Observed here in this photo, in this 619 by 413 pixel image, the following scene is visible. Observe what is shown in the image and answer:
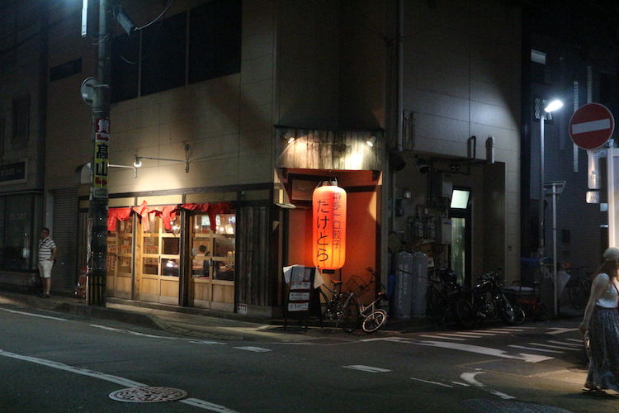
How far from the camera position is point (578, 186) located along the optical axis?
74.2ft

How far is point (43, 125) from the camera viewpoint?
2383 cm

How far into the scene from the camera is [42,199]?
77.9 feet

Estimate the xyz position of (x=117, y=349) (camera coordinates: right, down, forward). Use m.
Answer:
(-3.08, 2.30, 10.44)

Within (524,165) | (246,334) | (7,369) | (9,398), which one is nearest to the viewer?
(9,398)

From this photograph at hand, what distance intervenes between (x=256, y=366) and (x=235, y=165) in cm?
810

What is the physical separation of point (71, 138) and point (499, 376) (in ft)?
57.6

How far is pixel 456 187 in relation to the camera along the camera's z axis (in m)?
19.0

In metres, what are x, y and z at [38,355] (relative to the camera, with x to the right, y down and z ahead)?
(-3.99, 2.19, 9.59)

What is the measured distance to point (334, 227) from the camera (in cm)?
1520

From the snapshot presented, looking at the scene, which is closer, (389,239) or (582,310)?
(389,239)

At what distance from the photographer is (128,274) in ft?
66.1

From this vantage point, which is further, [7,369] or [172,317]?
[172,317]

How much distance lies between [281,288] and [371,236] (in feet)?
8.37

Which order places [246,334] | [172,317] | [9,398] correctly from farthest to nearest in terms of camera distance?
[172,317] > [246,334] > [9,398]

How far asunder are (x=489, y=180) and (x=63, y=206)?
573 inches

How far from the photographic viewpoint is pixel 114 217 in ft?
66.3

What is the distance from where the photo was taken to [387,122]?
635 inches

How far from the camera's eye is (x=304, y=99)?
53.3ft

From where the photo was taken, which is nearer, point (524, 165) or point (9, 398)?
point (9, 398)

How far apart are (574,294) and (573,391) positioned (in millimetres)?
13798

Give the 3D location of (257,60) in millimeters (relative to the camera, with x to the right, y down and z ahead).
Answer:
(-1304, -3625, 16203)

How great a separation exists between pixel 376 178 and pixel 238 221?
12.1 ft
